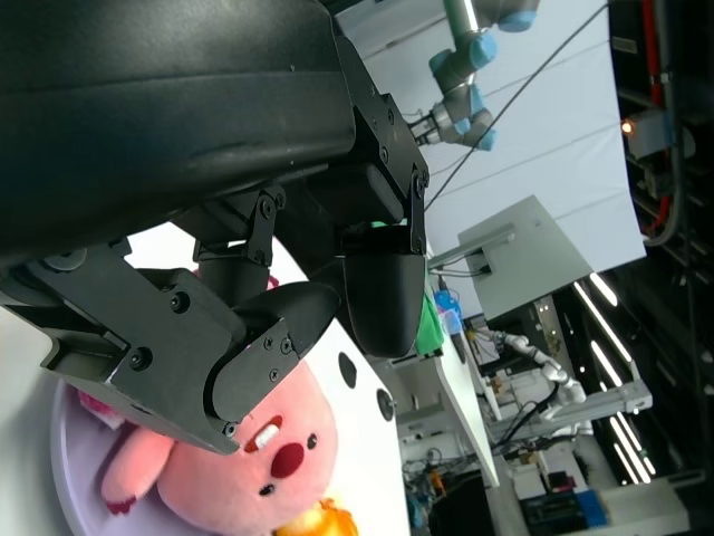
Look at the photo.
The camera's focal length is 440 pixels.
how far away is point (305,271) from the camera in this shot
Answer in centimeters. 97.3
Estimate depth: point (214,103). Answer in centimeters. 6.7
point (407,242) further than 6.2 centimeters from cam Yep
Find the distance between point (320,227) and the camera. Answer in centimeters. 92.0
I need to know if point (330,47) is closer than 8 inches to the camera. Yep
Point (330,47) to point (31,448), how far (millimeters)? 247
